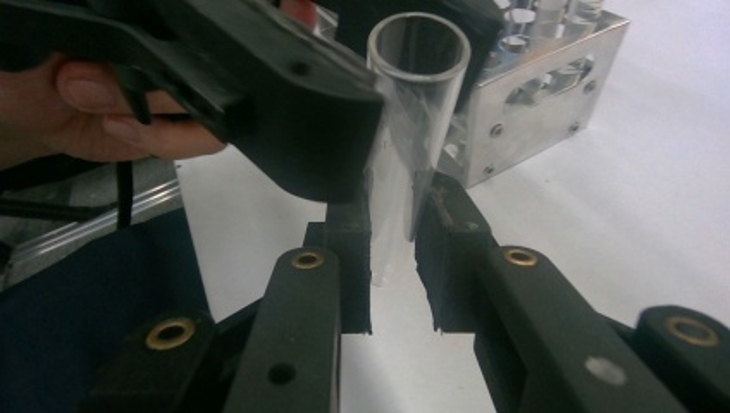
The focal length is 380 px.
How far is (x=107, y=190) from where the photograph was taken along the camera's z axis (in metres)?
1.237

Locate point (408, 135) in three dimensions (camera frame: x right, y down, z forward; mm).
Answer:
(8, -13, 70)

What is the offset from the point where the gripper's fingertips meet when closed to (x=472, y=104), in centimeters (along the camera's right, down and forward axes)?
(4.7, -5.9, 7.9)

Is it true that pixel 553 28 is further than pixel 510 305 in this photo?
Yes

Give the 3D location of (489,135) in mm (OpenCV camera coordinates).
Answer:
(70, -40, 210)

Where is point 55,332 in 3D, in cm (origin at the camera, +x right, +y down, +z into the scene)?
(-20.6, 8.5, 24.8)

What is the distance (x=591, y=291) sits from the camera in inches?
7.21

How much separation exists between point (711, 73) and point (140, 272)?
1.457 feet

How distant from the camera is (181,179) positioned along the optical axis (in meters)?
0.281

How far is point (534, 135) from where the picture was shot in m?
0.230

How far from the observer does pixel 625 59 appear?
29.8 cm

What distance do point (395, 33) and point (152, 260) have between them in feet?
0.909

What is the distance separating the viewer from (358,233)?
7.7cm

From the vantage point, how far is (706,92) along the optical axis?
26.1 cm

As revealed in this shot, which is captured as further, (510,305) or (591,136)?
(591,136)

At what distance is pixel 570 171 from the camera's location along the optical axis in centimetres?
23.3

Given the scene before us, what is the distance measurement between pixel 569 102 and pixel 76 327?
349 mm

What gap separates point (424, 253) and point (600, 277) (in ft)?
0.466

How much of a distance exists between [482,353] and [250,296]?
159mm

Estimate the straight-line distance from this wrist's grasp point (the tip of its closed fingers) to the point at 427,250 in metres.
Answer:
0.024

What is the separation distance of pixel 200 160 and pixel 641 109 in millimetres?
325

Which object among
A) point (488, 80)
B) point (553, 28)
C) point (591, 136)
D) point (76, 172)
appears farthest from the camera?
point (76, 172)

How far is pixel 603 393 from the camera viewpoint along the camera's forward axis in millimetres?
44

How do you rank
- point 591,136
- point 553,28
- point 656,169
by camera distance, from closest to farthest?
1. point 553,28
2. point 656,169
3. point 591,136

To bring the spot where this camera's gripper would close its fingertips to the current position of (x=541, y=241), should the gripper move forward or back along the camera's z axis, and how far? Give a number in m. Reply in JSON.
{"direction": "forward", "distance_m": 0.092}

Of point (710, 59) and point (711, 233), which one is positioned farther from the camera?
point (710, 59)

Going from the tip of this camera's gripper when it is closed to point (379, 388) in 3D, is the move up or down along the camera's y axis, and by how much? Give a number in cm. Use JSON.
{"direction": "down", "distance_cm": 7.6}
